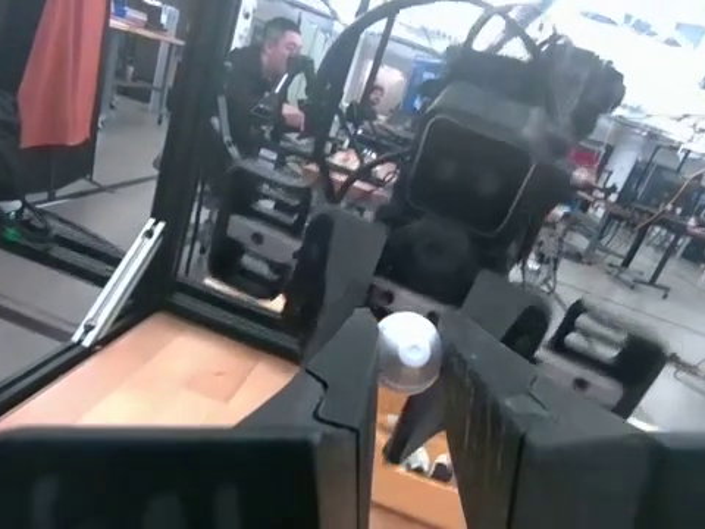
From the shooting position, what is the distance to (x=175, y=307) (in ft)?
1.938

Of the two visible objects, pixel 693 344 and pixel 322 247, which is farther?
pixel 693 344

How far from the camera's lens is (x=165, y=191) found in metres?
0.547

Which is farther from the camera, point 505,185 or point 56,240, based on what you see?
point 56,240

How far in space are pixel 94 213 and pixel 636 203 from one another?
500.0cm

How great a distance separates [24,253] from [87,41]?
280.0cm

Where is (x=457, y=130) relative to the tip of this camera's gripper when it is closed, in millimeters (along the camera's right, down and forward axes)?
(26, -69, 68)

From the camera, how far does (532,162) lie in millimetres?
177

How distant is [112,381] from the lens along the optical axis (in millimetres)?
451

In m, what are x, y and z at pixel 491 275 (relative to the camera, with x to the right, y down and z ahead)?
(0.053, 0.004, 0.179)

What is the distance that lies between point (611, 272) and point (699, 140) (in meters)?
1.544

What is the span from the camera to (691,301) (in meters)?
4.638

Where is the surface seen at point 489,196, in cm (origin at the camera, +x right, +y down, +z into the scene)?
(5.5, -2.7, 18.8)

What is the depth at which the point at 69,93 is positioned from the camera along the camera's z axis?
9.389 feet

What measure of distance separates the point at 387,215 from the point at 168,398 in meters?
0.345

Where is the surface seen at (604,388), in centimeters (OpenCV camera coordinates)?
(9.7, 4.8, 17.8)

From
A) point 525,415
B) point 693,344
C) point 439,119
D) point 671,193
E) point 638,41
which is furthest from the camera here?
point 671,193

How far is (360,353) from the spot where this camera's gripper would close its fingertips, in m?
0.029

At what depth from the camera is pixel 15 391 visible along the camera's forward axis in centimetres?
40.0

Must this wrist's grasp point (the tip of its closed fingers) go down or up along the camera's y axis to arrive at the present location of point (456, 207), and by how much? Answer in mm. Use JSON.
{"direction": "up", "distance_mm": 41}

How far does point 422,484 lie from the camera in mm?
375

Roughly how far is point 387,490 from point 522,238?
275mm

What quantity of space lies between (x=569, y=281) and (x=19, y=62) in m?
4.688

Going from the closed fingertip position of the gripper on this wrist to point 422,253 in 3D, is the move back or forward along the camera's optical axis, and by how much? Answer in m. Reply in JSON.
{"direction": "forward", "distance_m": 0.089}

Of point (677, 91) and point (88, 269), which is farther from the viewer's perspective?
point (677, 91)

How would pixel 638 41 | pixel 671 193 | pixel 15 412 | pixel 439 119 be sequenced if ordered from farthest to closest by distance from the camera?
1. pixel 671 193
2. pixel 638 41
3. pixel 15 412
4. pixel 439 119

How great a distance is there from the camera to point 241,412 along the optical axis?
0.467 meters
